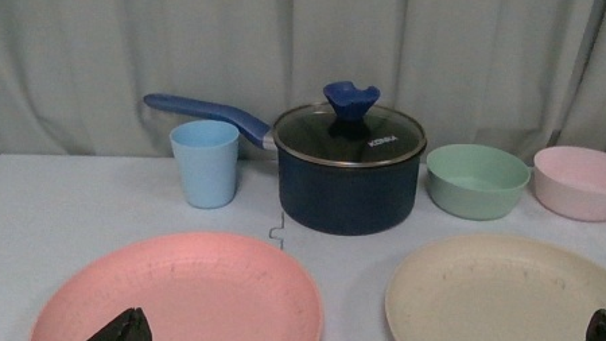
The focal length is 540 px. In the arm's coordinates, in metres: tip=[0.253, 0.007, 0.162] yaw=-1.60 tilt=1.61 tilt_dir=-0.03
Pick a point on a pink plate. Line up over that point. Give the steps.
Pink plate: pixel (182, 326)
Where the gripper would land: below the picture
Error right in the picture ≈ -0.106 m
Error up in the picture ≈ 0.271 m
Picture right, in the arm's axes = (cos(yaw), sin(yaw)) = (cos(-1.60), sin(-1.60)) = (-0.029, -1.000)
Picture up, in the arm's axes = (-sin(yaw), cos(yaw)) = (1.000, -0.029)
Move = error right × picture right + error up × picture up = -0.106 × (-0.029, -1.000) + 0.271 × (1.000, -0.029) = (0.274, 0.098) m
Goal = tip + move = (0.253, 0.007) + (0.274, 0.098) = (0.527, 0.105) m
Distance to move = √(0.274² + 0.098²) = 0.291 m
Already lined up (within 0.02 m)? 0.291 ≥ 0.02, so no
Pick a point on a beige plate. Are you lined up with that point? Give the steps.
Beige plate: pixel (525, 326)
Where the gripper would land: below the picture
Error right in the picture ≈ 0.184 m
Error up in the picture ≈ 0.273 m
Picture right, in the arm's axes = (cos(yaw), sin(yaw)) = (cos(-1.60), sin(-1.60)) = (-0.029, -1.000)
Picture up, in the arm's axes = (-sin(yaw), cos(yaw)) = (1.000, -0.029)
Move = error right × picture right + error up × picture up = 0.184 × (-0.029, -1.000) + 0.273 × (1.000, -0.029) = (0.268, -0.192) m
Goal = tip + move = (0.253, 0.007) + (0.268, -0.192) = (0.521, -0.185) m
Distance to move = √(0.268² + (-0.192)²) = 0.330 m
Lined up (within 0.02 m)? 0.330 ≥ 0.02, so no
